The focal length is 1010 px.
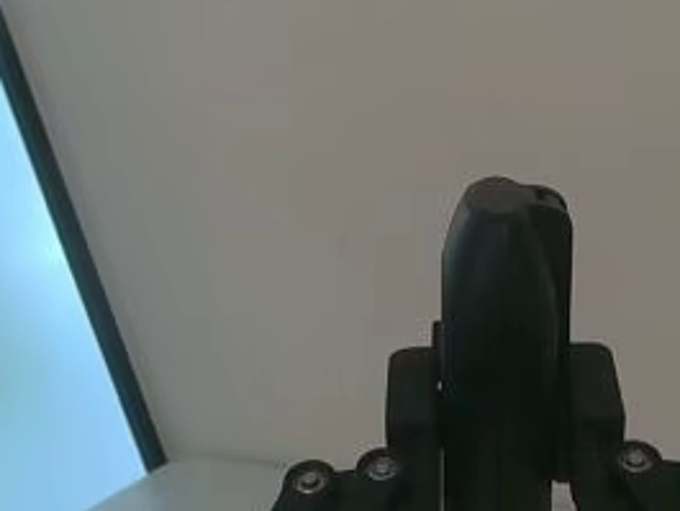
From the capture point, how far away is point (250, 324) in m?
0.797

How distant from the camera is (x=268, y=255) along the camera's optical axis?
747 mm

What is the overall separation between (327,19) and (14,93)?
1.174 feet

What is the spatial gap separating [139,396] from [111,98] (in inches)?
11.56

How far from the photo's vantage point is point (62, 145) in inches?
34.53

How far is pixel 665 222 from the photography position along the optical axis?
0.506 meters

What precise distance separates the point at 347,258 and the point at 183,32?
7.72 inches

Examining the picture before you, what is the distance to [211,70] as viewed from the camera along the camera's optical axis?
708mm

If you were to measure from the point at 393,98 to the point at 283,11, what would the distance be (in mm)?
98

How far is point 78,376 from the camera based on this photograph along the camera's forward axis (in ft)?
3.073

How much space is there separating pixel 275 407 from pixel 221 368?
62 millimetres

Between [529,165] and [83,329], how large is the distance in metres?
0.514

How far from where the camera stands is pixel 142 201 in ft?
2.725

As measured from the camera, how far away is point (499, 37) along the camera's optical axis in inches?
21.09

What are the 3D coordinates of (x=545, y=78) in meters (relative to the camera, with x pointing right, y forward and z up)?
(0.109, 0.522, 0.094)

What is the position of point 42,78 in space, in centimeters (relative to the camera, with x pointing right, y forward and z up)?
(-24.2, 85.4, 14.7)

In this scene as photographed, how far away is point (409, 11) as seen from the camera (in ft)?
1.878

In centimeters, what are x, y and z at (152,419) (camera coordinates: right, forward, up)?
(-16.8, 96.1, -14.9)
